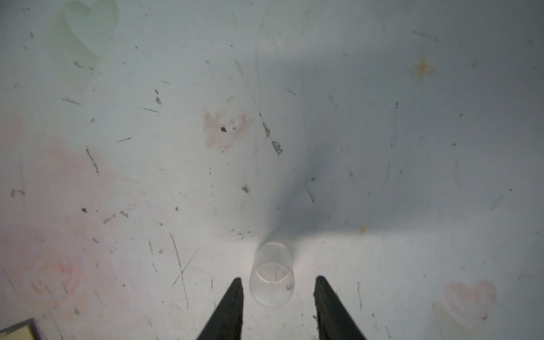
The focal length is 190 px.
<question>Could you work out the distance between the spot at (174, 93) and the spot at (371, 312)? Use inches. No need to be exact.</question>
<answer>7</answer>
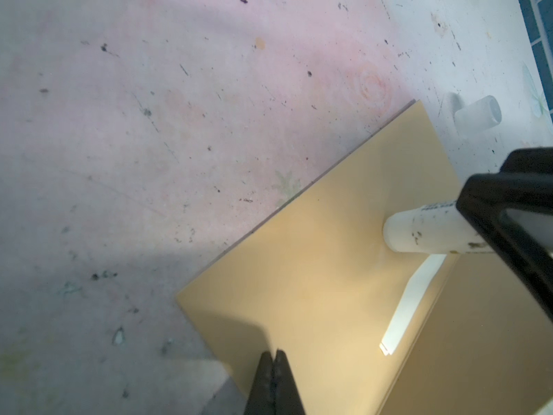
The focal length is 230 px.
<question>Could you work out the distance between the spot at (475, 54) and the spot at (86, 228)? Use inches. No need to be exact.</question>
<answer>15</answer>
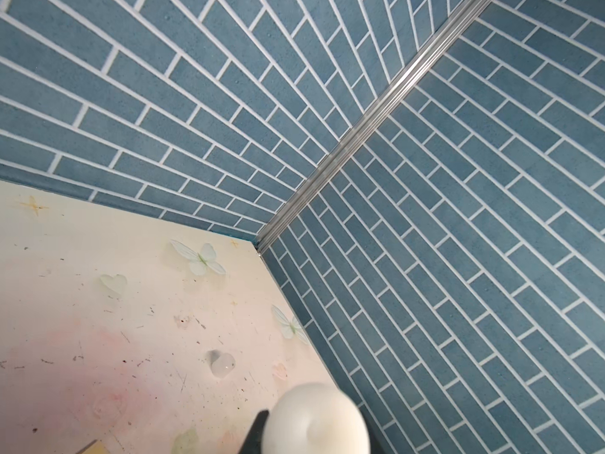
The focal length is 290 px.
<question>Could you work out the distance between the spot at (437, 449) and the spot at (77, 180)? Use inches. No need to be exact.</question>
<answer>31</answer>
